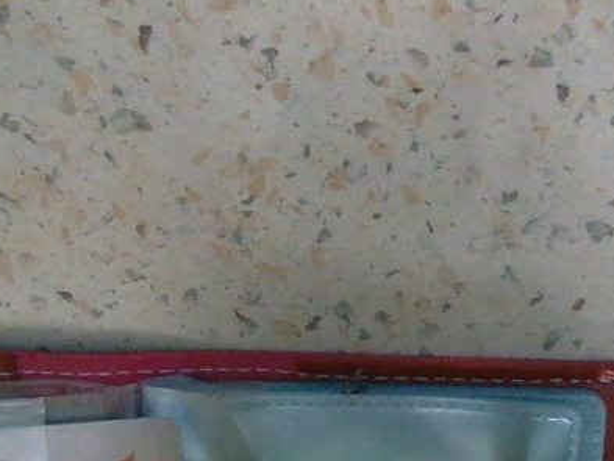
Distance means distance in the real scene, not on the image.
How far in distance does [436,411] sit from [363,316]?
0.059 ft

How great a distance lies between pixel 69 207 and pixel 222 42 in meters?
0.033

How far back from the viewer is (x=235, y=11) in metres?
0.089

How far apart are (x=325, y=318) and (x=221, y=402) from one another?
0.020 meters

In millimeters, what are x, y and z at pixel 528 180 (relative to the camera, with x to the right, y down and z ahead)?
(33, -7, 88)

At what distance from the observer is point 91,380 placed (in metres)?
0.098

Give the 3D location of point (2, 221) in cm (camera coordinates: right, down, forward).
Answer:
(-4.5, -0.1, 9.7)

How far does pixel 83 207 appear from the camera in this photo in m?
0.096

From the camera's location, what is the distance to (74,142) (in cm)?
9.4

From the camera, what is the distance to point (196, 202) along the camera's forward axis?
9.4 cm

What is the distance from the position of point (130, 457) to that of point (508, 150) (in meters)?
0.070

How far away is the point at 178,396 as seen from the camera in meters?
0.091

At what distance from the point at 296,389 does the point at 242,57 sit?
0.049 metres

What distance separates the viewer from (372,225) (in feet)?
0.299

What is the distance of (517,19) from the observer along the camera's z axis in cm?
8.4

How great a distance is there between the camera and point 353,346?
9.4 cm

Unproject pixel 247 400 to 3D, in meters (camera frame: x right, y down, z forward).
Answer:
(-0.009, 0.025, 0.089)

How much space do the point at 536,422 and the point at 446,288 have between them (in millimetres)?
24
